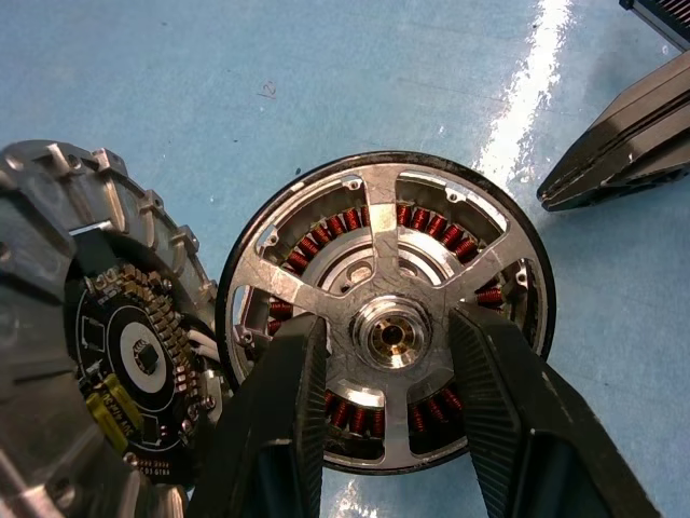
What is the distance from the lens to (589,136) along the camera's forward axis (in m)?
0.150

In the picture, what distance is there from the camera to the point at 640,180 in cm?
14.8

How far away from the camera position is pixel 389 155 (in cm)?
9.6

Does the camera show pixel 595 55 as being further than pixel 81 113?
No

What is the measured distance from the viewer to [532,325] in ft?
0.343

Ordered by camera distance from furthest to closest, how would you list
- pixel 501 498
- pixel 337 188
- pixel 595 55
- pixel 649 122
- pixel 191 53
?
1. pixel 191 53
2. pixel 595 55
3. pixel 649 122
4. pixel 337 188
5. pixel 501 498

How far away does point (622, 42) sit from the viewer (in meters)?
0.201

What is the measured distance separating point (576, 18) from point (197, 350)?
0.232 m

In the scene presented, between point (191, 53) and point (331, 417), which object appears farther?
point (191, 53)

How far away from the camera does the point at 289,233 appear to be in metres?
0.104

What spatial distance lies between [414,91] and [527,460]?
19.4cm

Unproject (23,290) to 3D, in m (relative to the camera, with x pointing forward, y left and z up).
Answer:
(0.069, 0.053, -0.005)

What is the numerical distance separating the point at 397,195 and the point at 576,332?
11.9 centimetres

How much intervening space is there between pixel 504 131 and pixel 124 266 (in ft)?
0.562

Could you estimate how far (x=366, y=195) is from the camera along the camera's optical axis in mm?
98

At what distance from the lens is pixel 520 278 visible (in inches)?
4.03

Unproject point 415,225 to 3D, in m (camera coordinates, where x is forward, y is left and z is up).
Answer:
(0.104, -0.017, 0.009)

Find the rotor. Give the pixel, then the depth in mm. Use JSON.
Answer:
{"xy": [387, 308], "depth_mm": 95}

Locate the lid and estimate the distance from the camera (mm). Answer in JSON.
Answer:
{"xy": [92, 345], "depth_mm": 89}
